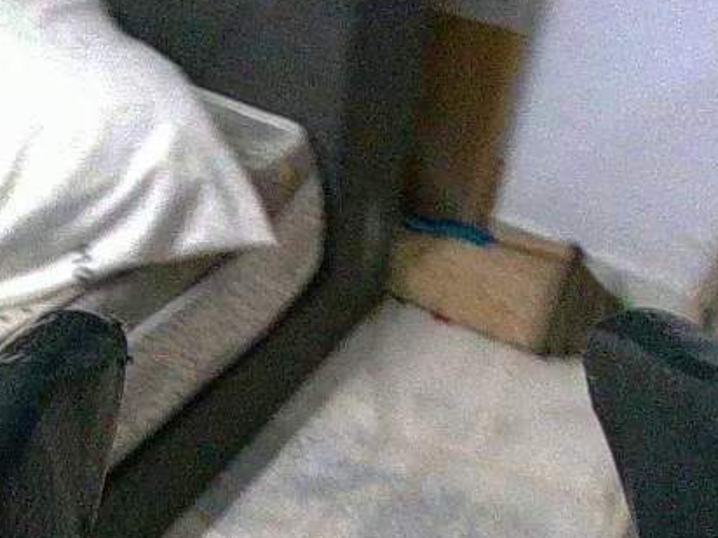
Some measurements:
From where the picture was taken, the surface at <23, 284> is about 60 cm away.
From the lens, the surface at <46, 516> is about 7 cm away.
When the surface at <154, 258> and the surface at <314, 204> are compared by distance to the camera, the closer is the surface at <154, 258>.
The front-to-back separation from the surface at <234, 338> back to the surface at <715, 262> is 32 cm.
